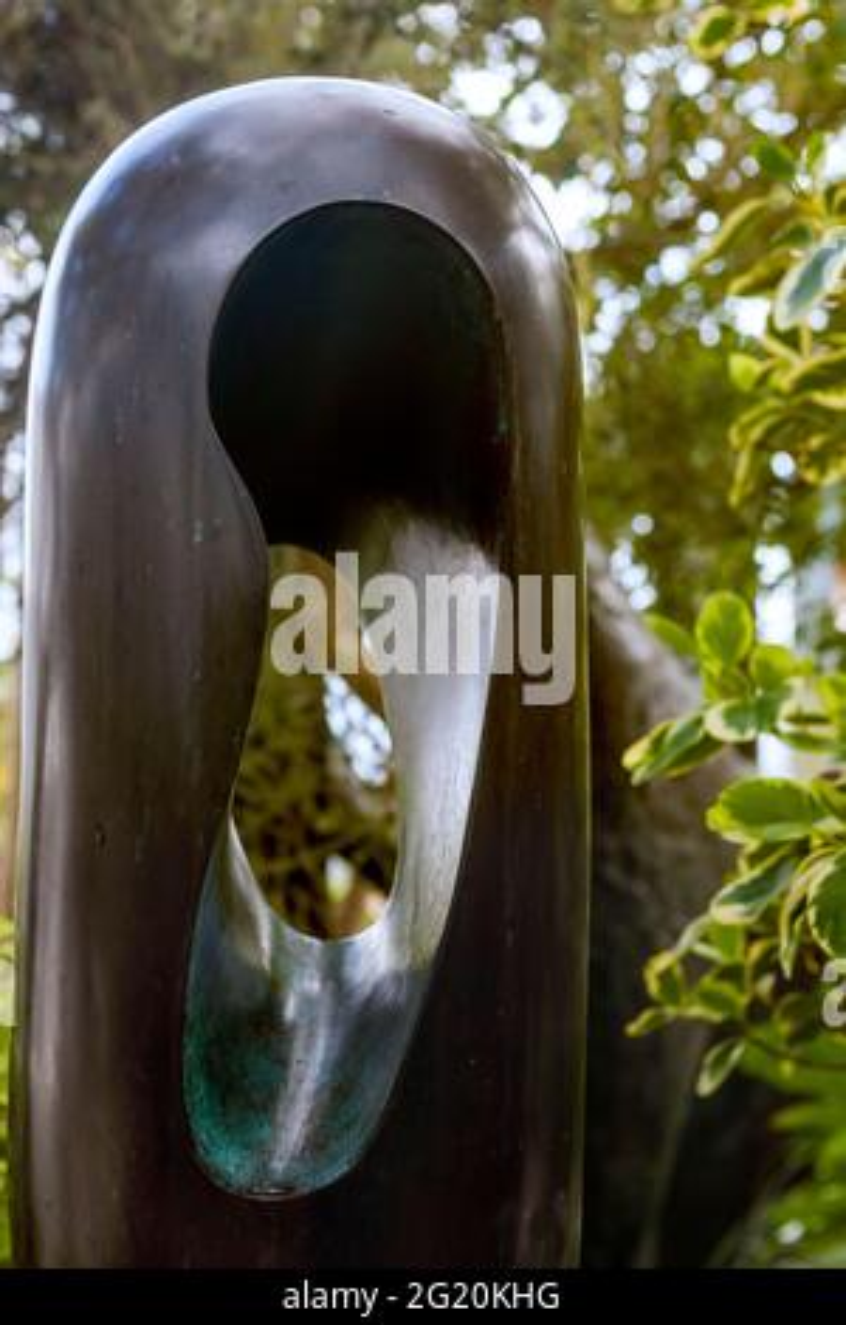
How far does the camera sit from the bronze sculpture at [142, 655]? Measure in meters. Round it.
About 1.7 metres
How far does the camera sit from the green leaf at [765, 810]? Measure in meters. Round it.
About 1.9 metres
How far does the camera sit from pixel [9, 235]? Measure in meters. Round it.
About 2.8 metres
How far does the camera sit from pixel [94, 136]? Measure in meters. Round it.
About 2.8 metres
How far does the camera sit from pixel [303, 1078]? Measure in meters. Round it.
About 1.7 metres
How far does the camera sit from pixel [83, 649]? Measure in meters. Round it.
About 1.7 metres
